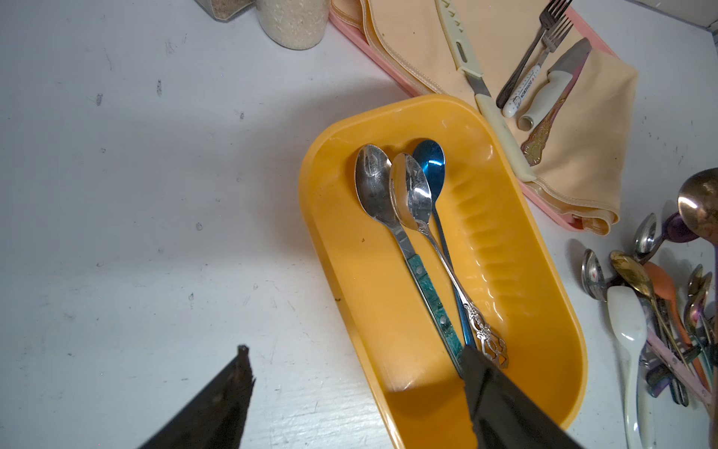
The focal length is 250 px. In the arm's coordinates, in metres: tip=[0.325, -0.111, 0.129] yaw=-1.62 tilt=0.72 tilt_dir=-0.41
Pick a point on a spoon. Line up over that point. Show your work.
Spoon: pixel (410, 191)
Going straight down, the gripper lands at: (314, 313)
Error right in the image ≈ 0.070 m
Error up in the image ≈ 0.092 m
Image right, in the arm's axes = (cos(yaw), sin(yaw)) = (cos(-1.62), sin(-1.62)) = (-0.049, -0.999)
Image up, in the arm's axes = (-sin(yaw), cos(yaw)) = (0.999, -0.049)
Move = error right × image right + error up × image up = 0.070 × (-0.049, -0.999) + 0.092 × (0.999, -0.049) = (0.088, -0.074) m
Goal = tip + move = (0.325, -0.111) + (0.088, -0.074) = (0.413, -0.185) m
Length of the move = √(0.088² + (-0.074)²) = 0.115 m
Lined up before moving (within 0.02 m)? 0.115 ≥ 0.02, so no
